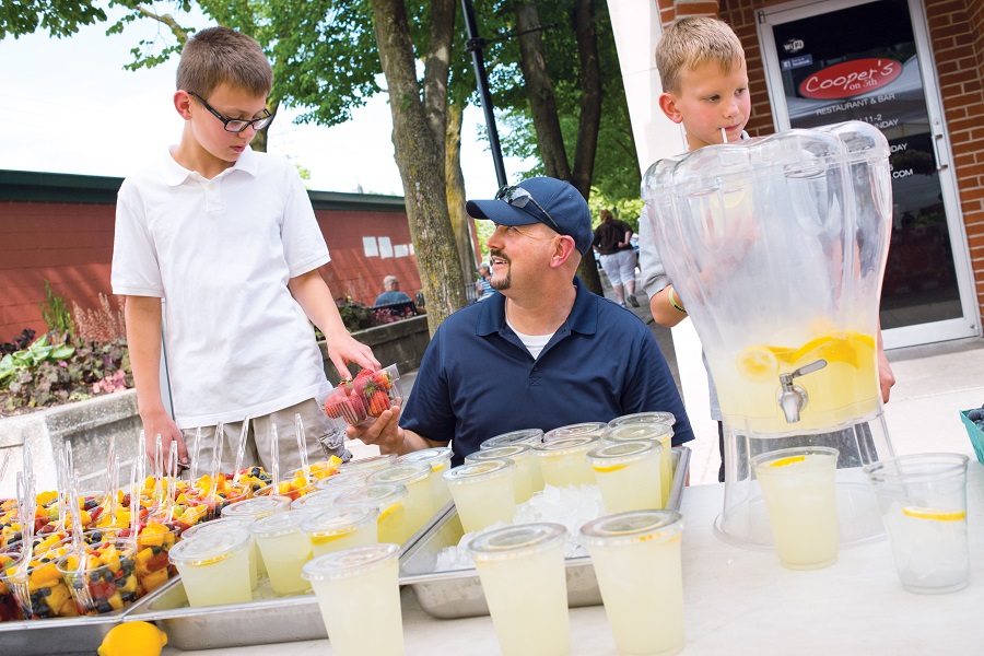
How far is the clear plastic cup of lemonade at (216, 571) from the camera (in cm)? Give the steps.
Endpoints: (168, 555), (251, 555)
Actual size ≈ 16.1 cm
Apparent size = 251 − 168 = 83 px
Focal length ≈ 890 px
Depth = focal length × actual size / apparent size = 890 × 16.1 / 83 = 172.6 cm
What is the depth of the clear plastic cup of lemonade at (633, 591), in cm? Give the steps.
Endpoints: (634, 511), (634, 655)
Actual size ≈ 20.8 cm
Apparent size = 655 − 511 = 144 px
Depth = focal length × actual size / apparent size = 890 × 20.8 / 144 = 128.6 cm
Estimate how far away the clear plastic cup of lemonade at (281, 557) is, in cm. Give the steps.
Endpoints: (283, 511), (282, 595)
Actual size ≈ 16.7 cm
Apparent size = √((283 − 282)² + (595 − 511)²) = 84 px
Depth = focal length × actual size / apparent size = 890 × 16.7 / 84 = 176.9 cm
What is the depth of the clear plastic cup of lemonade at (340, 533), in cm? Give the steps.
Endpoints: (303, 531), (378, 513)
Actual size ≈ 14.5 cm
Apparent size = √((378 − 303)² + (531 − 513)²) = 77 px
Depth = focal length × actual size / apparent size = 890 × 14.5 / 77 = 167.6 cm
